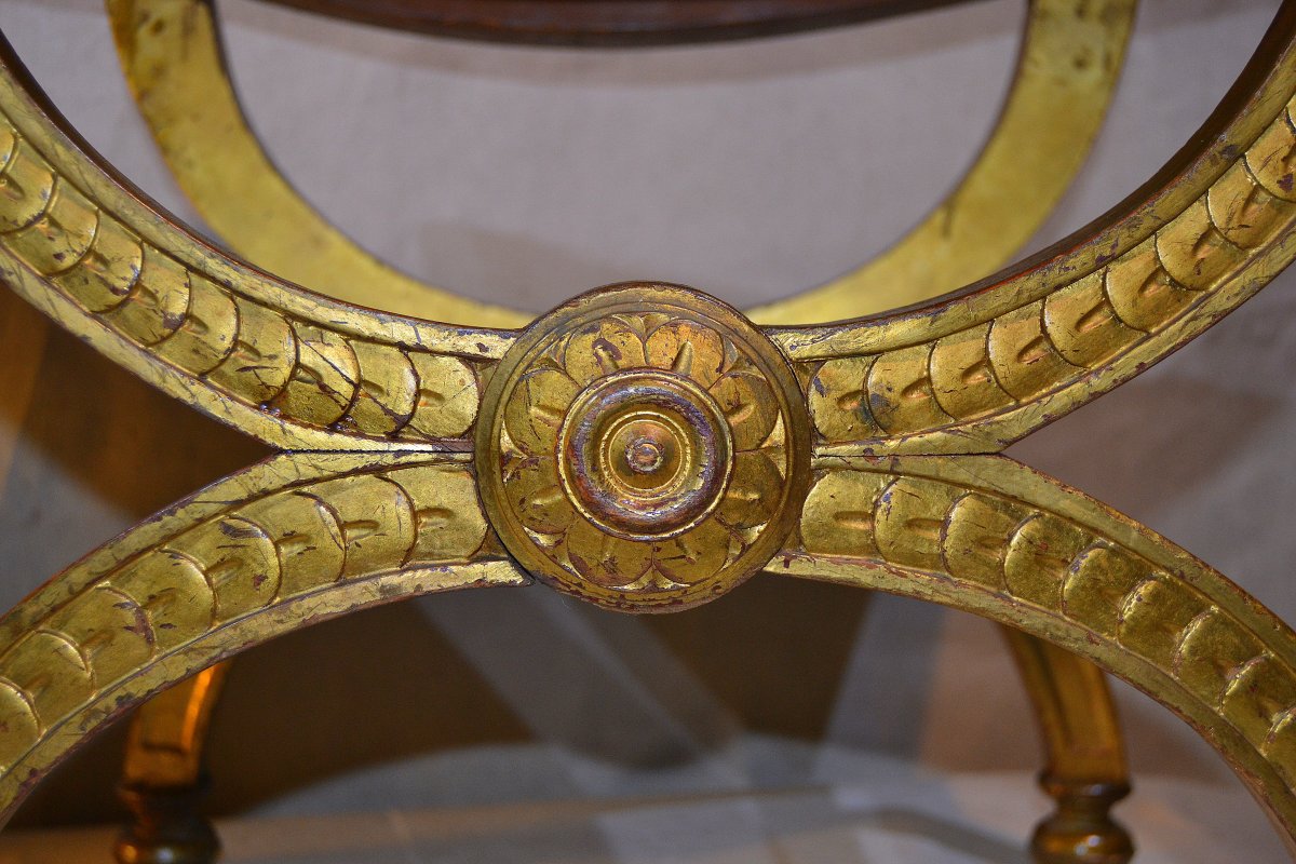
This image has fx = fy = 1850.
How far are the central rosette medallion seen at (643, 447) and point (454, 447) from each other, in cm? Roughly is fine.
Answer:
Roughly 6 cm in a straight line.
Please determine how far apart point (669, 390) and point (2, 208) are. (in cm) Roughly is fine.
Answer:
Around 19 cm, point to point.
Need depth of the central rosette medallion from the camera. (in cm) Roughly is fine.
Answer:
I'd say 50 cm.
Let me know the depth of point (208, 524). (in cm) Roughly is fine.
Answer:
I'd say 52 cm.
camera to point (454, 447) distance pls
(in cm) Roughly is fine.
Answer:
Roughly 52 cm.
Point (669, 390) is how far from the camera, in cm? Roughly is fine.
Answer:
50 cm, roughly.
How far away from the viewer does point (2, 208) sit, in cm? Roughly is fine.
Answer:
I'd estimate 50 cm.
